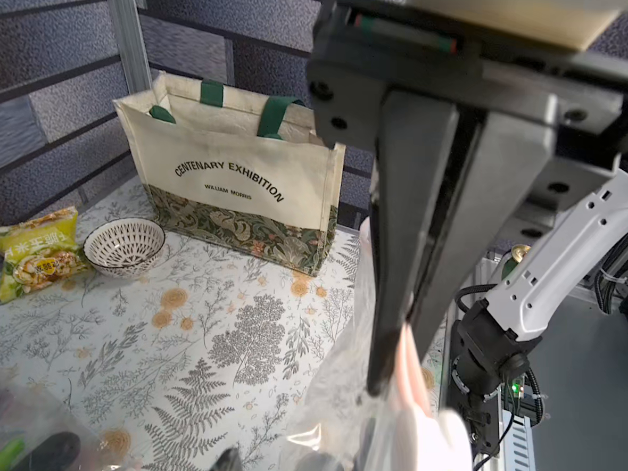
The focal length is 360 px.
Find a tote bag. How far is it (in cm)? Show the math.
Pixel: (237, 180)
Edges: (123, 128), (339, 198)
Size in pixels = √((339 - 123)² + (198 - 128)²) = 227 px
Real size ≈ 35.3 cm
Depth = focal length × real size / size in pixels = 360 × 35.3 / 227 = 56.0 cm
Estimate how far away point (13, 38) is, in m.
0.540
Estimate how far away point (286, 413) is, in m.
0.473
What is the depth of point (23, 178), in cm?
60.5
